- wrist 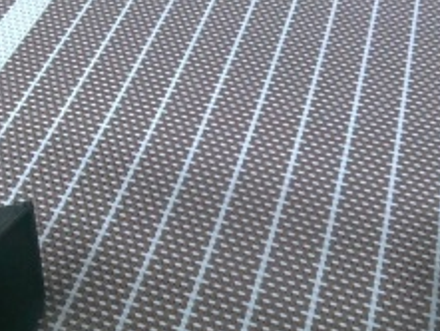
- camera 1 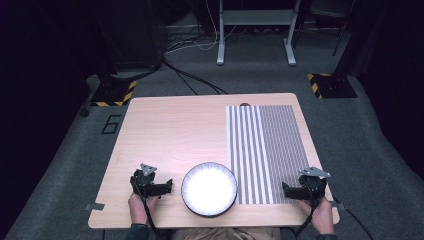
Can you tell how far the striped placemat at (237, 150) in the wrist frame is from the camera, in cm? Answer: 11.8cm.
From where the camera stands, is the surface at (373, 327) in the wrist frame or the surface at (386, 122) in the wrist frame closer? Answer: The surface at (373, 327) in the wrist frame, I think.
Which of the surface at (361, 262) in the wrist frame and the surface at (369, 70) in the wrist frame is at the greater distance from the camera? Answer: It's the surface at (369, 70) in the wrist frame.
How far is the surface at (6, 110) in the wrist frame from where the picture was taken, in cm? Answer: That's 12.3cm.
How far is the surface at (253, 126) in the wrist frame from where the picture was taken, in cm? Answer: 12.2cm or so.
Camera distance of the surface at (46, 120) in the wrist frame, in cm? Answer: It's 12.2cm away.
